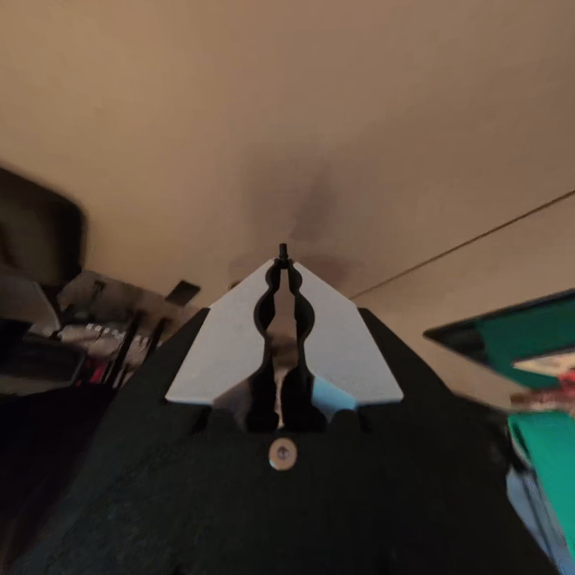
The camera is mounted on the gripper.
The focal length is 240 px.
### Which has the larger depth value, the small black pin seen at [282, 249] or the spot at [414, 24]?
I'd go with the small black pin seen at [282, 249].

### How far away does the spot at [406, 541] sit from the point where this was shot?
It's roughly 3.9 centimetres from the lens.

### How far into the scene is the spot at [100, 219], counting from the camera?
I'd say 15.6 centimetres.

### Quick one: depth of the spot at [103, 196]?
Close to 14.1 centimetres.

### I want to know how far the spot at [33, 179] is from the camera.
Depth: 13.4 centimetres.

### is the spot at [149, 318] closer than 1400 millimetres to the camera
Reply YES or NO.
NO

